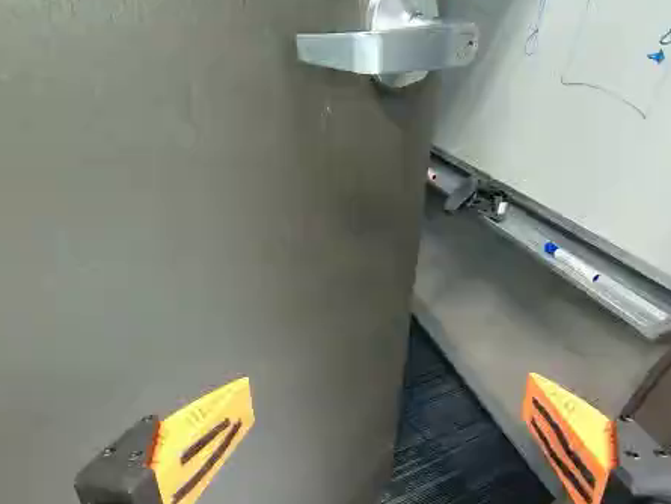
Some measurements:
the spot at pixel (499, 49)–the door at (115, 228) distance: 81 centimetres
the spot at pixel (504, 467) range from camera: 93 centimetres
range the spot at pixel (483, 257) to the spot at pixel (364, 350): 75 centimetres
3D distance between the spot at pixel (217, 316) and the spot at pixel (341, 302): 15 centimetres
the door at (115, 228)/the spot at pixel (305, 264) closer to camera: the door at (115, 228)
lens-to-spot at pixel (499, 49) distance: 76 centimetres
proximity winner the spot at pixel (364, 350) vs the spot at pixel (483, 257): the spot at pixel (364, 350)
